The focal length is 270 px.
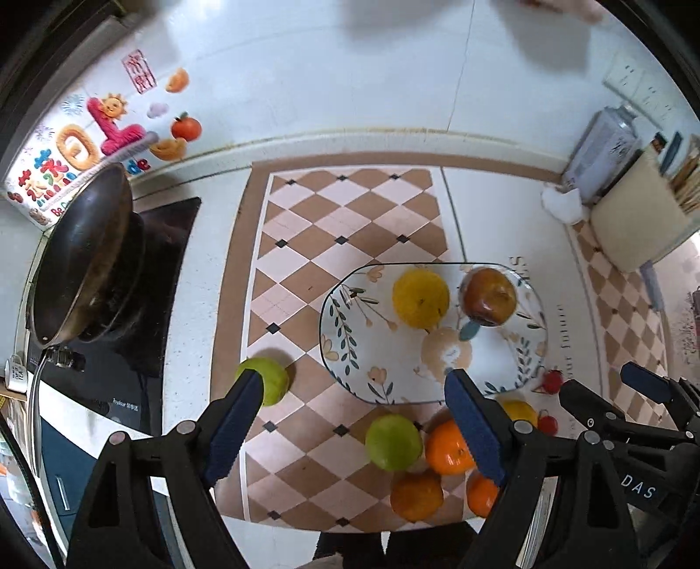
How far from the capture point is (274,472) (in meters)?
0.259

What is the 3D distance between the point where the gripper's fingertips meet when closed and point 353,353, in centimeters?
16.7

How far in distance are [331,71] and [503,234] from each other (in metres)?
0.349

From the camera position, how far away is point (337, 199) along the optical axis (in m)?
0.384

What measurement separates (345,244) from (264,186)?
0.185 metres

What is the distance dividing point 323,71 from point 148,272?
16.42 inches

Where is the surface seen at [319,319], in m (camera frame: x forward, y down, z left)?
(0.322, 0.026, 0.040)

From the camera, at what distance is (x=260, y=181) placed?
0.408m

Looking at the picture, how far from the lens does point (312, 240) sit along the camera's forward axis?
360mm

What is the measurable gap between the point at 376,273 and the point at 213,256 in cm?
24.4

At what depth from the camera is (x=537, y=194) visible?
38.0 cm

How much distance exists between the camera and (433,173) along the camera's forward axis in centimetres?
39.6

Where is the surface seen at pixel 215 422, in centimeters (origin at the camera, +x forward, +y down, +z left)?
(7.3, 4.0, 4.5)

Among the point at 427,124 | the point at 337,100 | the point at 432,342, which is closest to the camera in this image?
the point at 432,342

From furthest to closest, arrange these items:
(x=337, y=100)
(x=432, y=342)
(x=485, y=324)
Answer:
(x=337, y=100)
(x=432, y=342)
(x=485, y=324)

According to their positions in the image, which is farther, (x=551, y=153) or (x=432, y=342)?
(x=551, y=153)

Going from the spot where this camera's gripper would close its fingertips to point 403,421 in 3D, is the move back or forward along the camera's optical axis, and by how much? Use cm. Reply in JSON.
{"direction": "forward", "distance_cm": 11.2}

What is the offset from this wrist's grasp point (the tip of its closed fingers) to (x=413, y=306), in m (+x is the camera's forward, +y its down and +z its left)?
(0.132, -0.027, -0.061)

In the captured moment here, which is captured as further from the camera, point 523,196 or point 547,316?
point 523,196

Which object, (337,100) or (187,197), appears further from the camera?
(187,197)

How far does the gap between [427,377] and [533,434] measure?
0.226 m

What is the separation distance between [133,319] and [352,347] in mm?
353

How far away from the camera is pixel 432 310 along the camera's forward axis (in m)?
0.259

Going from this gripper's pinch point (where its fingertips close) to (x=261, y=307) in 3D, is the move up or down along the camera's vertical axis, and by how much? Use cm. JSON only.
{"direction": "up", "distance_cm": 2.3}

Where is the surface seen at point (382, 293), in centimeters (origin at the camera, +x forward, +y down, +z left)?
(31.8, -0.5, -3.5)

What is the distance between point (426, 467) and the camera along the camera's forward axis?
25.4 cm

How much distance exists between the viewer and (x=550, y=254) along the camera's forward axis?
0.338 m
